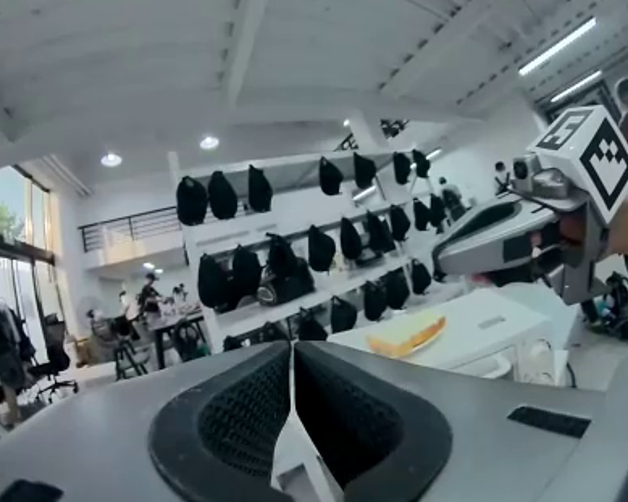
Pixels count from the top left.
### Who is nearer to the camera, the oven at pixel x=496, y=328 or the point at x=296, y=162?
The oven at pixel x=496, y=328.

### Please determine how far apart the oven at pixel x=496, y=328 and the point at x=123, y=21 are. Round it.
7 ft.

### What depth would a depth sensor at the camera report for the point at x=351, y=47? Round it.
6 ft.

